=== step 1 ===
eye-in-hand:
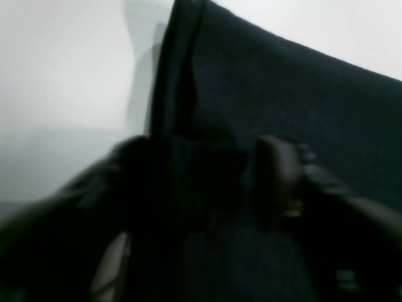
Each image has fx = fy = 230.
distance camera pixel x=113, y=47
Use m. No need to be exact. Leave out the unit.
0.12
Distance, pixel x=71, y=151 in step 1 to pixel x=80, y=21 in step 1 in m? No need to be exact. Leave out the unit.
0.07
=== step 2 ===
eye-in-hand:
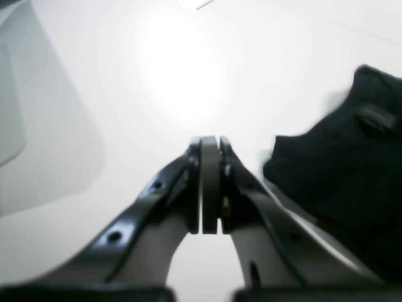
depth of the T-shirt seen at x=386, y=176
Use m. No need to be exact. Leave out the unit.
0.23
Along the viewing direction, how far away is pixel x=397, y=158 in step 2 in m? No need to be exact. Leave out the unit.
0.23
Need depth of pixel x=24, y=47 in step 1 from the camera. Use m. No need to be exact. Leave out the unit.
0.11
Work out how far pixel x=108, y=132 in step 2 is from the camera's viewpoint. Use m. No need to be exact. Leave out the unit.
0.38
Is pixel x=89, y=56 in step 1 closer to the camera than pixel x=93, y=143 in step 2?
Yep.
